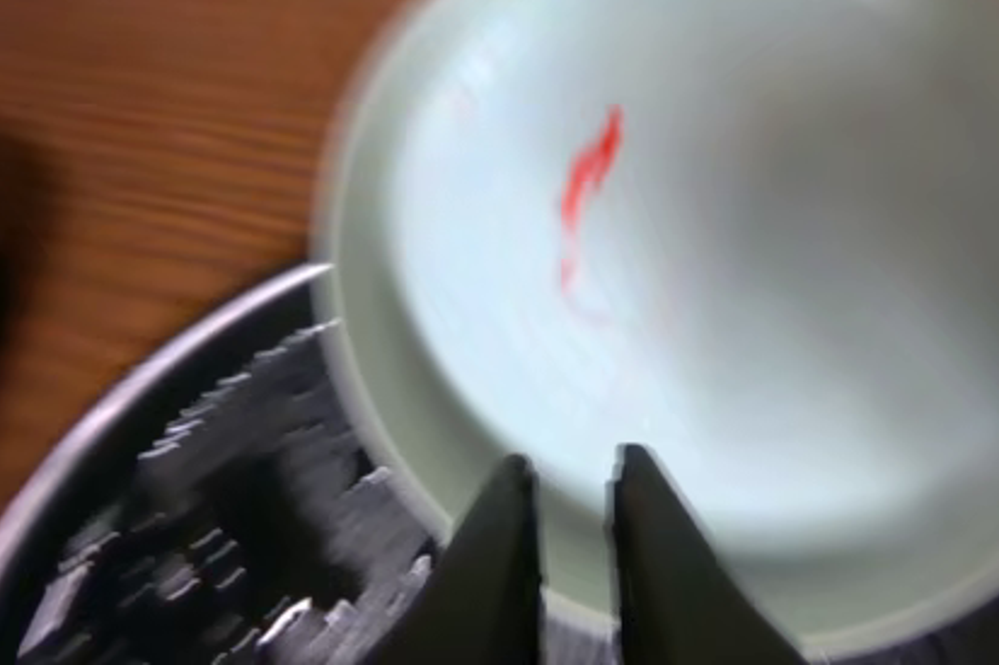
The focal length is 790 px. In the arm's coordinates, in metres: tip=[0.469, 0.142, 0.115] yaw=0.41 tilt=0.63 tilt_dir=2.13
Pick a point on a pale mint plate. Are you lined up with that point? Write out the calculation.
Pale mint plate: at (758, 255)
Going straight down, the gripper lands at: (600, 446)
Error right in the image ≈ 0.039 m
Error up in the image ≈ 0.047 m
Image right, in the arm's axes = (cos(yaw), sin(yaw)) = (cos(0.41), sin(0.41)) = (0.917, 0.399)
Image up, in the arm's axes = (-sin(yaw), cos(yaw)) = (-0.399, 0.917)
Move = error right × image right + error up × image up = 0.039 × (0.917, 0.399) + 0.047 × (-0.399, 0.917) = (0.017, 0.059) m
Target = tip + move = (0.469, 0.142) + (0.017, 0.059) = (0.486, 0.201) m
Length of the move = √(0.017² + 0.059²) = 0.061 m
Lined up (within 0.02 m)? 0.061 ≥ 0.02, so no
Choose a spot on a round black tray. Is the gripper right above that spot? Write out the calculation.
Round black tray: at (151, 506)
Going straight down, the gripper lands at: (600, 446)
Error right in the image ≈ -0.128 m
Error up in the image ≈ -0.021 m
Image right, in the arm's axes = (cos(yaw), sin(yaw)) = (cos(0.41), sin(0.41)) = (0.917, 0.399)
Image up, in the arm's axes = (-sin(yaw), cos(yaw)) = (-0.399, 0.917)
Move = error right × image right + error up × image up = -0.128 × (0.917, 0.399) + (-0.021) × (-0.399, 0.917) = (-0.109, -0.070) m
Target = tip + move = (0.469, 0.142) + (-0.109, -0.070) = (0.360, 0.072) m
Length of the move = √((-0.109)² + (-0.070)²) = 0.130 m
Lined up (within 0.02 m)? 0.130 ≥ 0.02, so no
